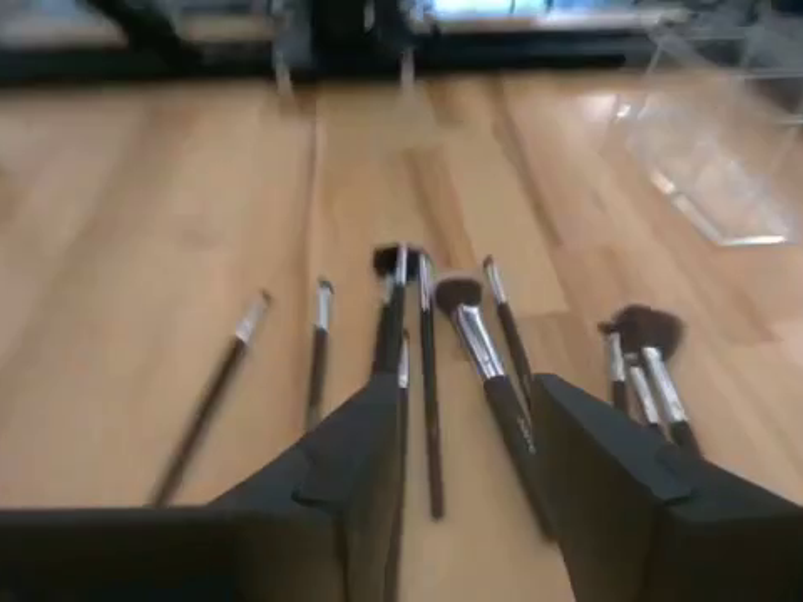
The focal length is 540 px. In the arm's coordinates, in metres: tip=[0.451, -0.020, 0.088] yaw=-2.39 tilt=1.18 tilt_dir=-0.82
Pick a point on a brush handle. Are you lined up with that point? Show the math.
Brush handle: at (502, 402)
Spot straight below the gripper: (443, 590)
Gap right in the picture: about 0.026 m
Gap up in the picture: about 0.075 m
Picture right, in the arm's axes = (cos(yaw), sin(yaw)) = (cos(-2.39), sin(-2.39)) = (-0.731, -0.683)
Picture up, in the arm's axes = (-sin(yaw), cos(yaw)) = (0.683, -0.731)
Move = gap right * picture right + gap up * picture up = 0.026 * (-0.731, -0.683) + 0.075 * (0.683, -0.731) = (0.032, -0.073) m
Target = tip + move = (0.451, -0.020) + (0.032, -0.073) = (0.483, -0.093) m
Length of the move = sqrt(0.032^2 + (-0.073)^2) = 0.080 m
Lined up (within 0.02 m)? 0.080 >= 0.02, so no
